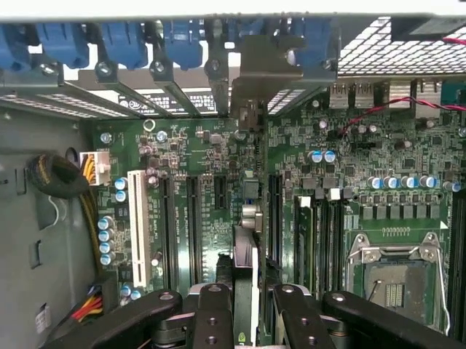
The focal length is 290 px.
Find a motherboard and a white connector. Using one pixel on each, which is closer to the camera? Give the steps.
Motherboard: at (353, 203), depth ≈ 22.0 cm
White connector: at (99, 172), depth ≈ 19.6 cm
Depths: 19.6 < 22.0
Closer: white connector
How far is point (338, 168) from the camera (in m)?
0.218
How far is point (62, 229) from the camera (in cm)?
18.6
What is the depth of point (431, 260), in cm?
22.0
